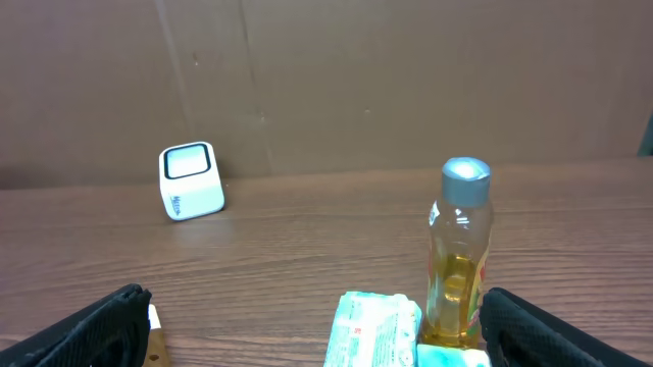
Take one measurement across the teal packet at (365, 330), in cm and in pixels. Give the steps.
True size ≈ 6.9 cm
Edges: (331, 328), (416, 334)
Size in pixels = sqrt((416 - 331)^2 + (334 - 328)^2) = 85 px
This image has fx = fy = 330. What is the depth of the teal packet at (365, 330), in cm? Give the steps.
Distance from the camera = focal length * true size / size in pixels = 330 * 6.9 / 85 = 26.8 cm
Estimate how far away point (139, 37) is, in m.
0.57
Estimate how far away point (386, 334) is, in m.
0.26
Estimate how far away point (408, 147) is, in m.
0.61
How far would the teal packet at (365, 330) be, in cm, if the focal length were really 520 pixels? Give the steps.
Distance from the camera = focal length * true size / size in pixels = 520 * 6.9 / 85 = 42.2 cm
